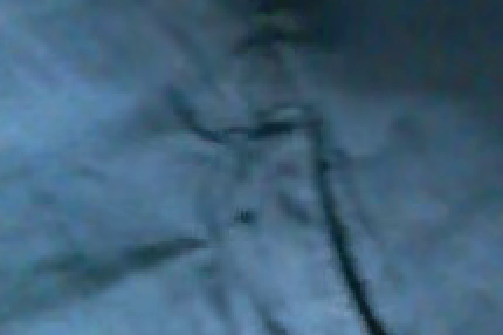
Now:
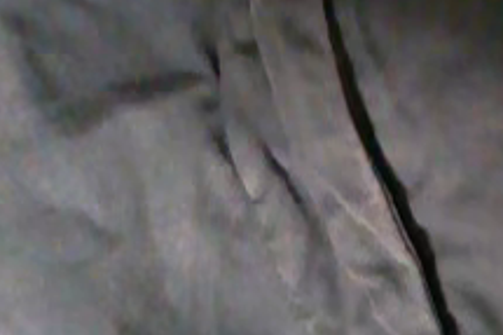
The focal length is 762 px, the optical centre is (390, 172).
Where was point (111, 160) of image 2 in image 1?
[120, 318]
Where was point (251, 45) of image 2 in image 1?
[249, 214]
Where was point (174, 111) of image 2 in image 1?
[176, 274]
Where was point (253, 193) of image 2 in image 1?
out of view
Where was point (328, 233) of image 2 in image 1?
out of view
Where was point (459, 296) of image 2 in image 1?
out of view
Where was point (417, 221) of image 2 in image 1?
out of view
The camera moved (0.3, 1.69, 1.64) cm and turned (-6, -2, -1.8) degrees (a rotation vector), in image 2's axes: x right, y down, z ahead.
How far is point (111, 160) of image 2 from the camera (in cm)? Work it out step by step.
In image 1: (120, 318)
Lens distortion: small
Without the rotation = (120, 318) rotated by (6, 2, 1.8) degrees = (150, 228)
Disparity in y = 228 - 160 = 68 px
Pixels from centre = 228 - 172 = 56 px
Depth = (focal length * move down - pixels from centre * move ahead) / disparity = (762 * 1.69 - 56 * 1.64) / 68 = (1287.78 - 91.84) / 68 = 1195.94 / 68 = 17.6 cm
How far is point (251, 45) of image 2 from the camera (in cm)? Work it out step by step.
In image 1: (249, 214)
Lens distortion: small
Without the rotation = (249, 214) rotated by (6, 2, 1.8) degrees = (276, 130)
Disparity in y = 130 - 45 = 85 px
Pixels from centre = 130 - 172 = -42 px
Depth = (focal length * move down - pixels from centre * move ahead) / disparity = (762 * 1.69 - (-42) * 1.64) / 85 = (1287.78 - (-68.88)) / 85 = 1356.66 / 85 = 16.0 cm
